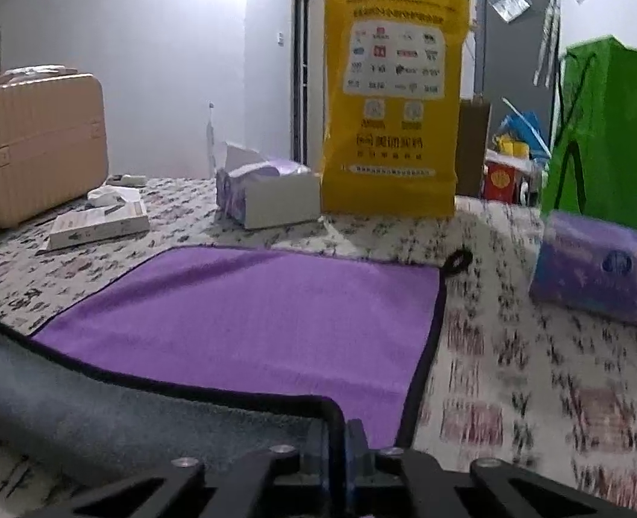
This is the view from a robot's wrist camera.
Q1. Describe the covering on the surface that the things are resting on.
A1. White cloth with printed characters

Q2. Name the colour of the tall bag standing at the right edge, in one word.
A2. Green

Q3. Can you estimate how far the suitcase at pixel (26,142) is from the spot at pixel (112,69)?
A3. A string stretched from the spot at pixel (112,69) to the suitcase at pixel (26,142) would measure 292.6 cm.

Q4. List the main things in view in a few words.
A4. Cloth, suitcase, tissue packs, bags, small box

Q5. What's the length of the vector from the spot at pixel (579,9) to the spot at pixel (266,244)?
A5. As the crow flies, the spot at pixel (579,9) to the spot at pixel (266,244) is 240.8 cm.

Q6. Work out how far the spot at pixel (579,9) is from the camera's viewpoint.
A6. Along the camera's viewing axis, the spot at pixel (579,9) is 184.2 cm out.

